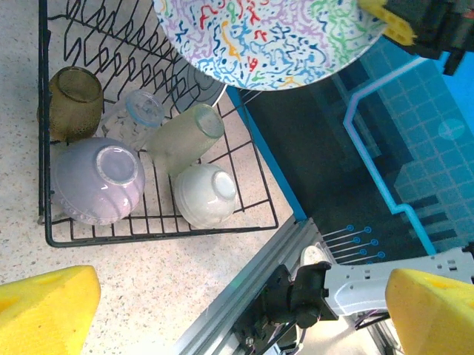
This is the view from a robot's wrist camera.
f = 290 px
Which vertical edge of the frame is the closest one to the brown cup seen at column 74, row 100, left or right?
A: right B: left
B
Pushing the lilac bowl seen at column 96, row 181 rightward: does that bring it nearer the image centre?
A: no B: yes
B
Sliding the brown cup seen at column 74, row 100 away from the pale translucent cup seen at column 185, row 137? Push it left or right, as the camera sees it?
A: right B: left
B
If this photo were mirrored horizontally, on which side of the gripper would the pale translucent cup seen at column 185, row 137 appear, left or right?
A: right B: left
A
